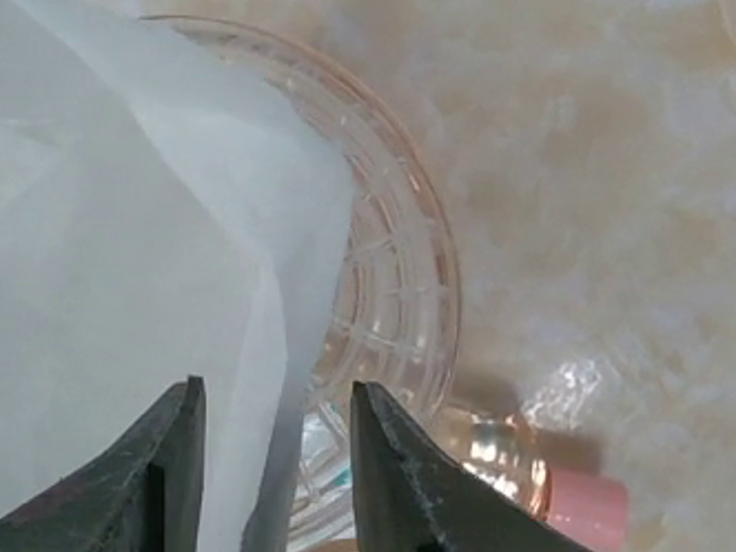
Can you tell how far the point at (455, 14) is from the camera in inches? 13.8 inches.
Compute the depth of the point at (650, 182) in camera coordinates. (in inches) 14.1 inches.
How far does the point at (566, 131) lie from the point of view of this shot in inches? 14.0 inches.
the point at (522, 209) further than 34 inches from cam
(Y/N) N.
